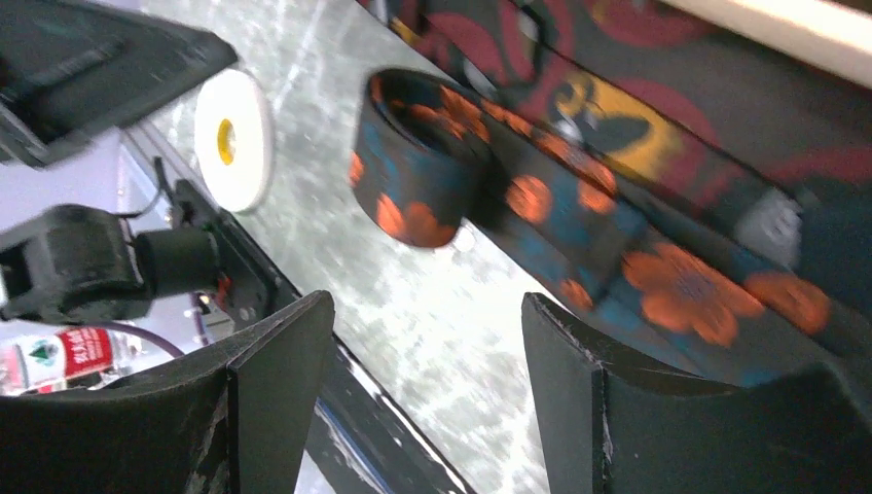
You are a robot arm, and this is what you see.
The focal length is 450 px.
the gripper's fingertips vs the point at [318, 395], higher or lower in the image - higher
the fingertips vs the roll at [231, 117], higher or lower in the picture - lower
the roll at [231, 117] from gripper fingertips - 31.5 cm
